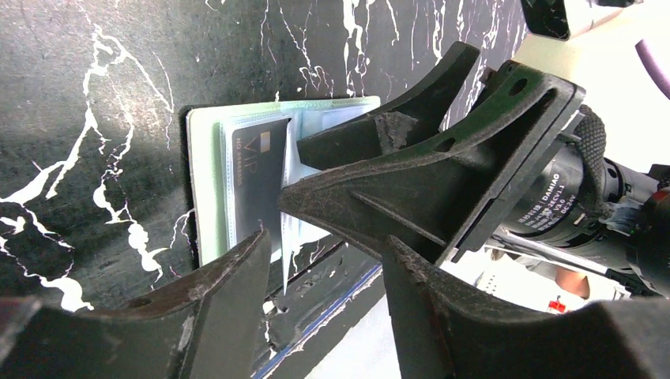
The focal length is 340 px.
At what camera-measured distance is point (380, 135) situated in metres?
0.207

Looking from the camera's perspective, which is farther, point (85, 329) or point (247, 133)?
point (247, 133)

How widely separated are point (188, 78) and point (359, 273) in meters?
0.259

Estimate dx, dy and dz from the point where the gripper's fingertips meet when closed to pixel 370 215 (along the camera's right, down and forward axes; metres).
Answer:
(0.022, -0.007, 0.012)

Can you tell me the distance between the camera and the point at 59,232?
5.26 inches

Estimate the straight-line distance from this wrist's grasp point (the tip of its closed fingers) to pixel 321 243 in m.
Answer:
0.130

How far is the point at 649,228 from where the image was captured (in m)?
0.153

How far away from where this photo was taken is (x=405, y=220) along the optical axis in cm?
15.4

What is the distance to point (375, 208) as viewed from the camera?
0.511 ft

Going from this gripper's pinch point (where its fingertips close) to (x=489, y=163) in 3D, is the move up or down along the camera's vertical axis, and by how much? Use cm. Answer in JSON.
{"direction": "up", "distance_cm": 3.0}

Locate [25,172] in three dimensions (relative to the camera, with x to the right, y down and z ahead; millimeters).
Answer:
(-108, -7, 120)

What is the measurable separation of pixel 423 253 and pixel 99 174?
0.475ft

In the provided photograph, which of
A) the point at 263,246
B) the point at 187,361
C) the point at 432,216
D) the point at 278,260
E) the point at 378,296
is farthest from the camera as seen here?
the point at 378,296

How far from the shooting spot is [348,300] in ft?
1.131

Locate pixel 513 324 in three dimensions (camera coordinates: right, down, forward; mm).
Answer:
(24, 17, 45)

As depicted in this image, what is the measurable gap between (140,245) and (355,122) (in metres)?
0.134

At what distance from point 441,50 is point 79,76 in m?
0.309

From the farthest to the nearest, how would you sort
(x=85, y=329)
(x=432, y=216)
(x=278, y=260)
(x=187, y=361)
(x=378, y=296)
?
(x=378, y=296)
(x=278, y=260)
(x=432, y=216)
(x=187, y=361)
(x=85, y=329)

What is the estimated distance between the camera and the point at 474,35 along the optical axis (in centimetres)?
38.8

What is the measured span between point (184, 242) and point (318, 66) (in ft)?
0.430

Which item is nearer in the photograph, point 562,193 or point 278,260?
point 562,193

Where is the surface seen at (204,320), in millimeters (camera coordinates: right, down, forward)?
(-25, 25, 67)

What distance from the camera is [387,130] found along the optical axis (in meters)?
0.206

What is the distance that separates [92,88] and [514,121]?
161 millimetres

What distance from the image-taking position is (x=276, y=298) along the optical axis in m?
0.259

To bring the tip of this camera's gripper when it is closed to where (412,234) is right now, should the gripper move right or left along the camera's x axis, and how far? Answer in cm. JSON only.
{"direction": "right", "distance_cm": 4.2}
